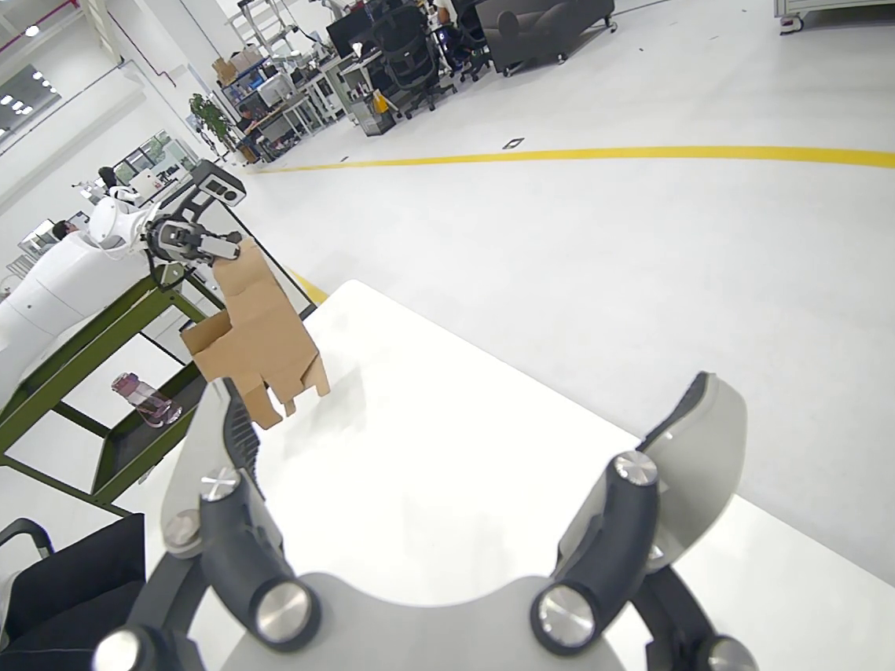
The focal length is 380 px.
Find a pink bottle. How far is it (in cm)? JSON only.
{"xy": [157, 409], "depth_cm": 103.4}
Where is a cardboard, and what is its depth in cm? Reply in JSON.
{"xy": [258, 340], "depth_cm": 48.3}
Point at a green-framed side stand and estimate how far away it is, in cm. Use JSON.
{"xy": [133, 447], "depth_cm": 103.7}
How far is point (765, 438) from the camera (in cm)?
80.0
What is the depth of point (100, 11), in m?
4.314
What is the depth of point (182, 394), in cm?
116.8
